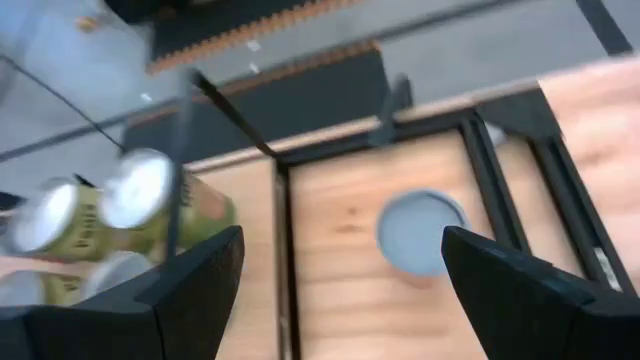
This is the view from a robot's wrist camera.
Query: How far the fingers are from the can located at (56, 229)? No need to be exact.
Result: 12 in
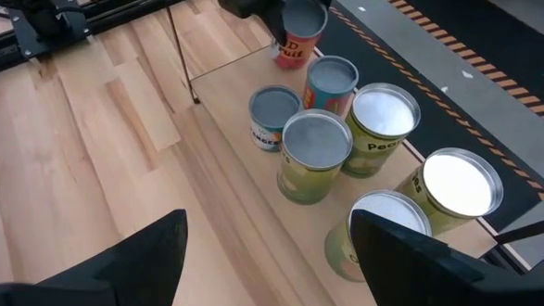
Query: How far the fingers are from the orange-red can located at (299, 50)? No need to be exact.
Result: 14 in
